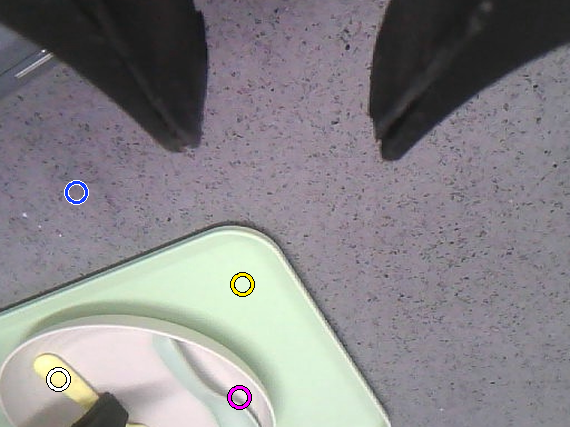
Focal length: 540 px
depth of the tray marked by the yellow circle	380 mm
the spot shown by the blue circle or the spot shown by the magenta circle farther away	the spot shown by the magenta circle
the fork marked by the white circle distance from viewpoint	440 mm
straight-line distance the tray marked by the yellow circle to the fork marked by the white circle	188 mm
